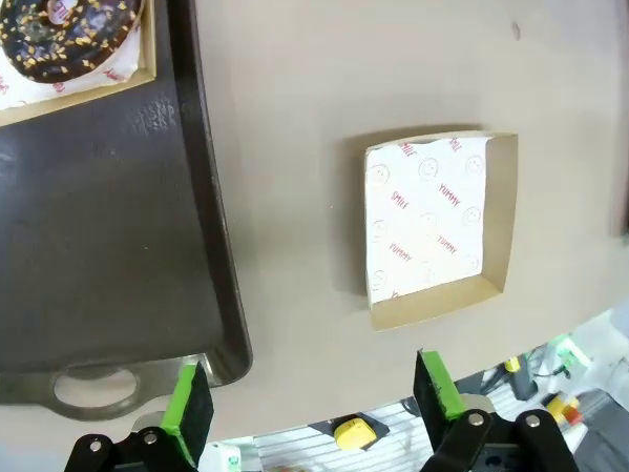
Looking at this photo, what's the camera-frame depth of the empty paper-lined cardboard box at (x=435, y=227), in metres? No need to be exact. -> 0.30
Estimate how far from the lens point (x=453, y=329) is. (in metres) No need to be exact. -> 0.35
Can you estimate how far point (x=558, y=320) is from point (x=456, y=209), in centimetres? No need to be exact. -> 25
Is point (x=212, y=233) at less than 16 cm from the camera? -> No
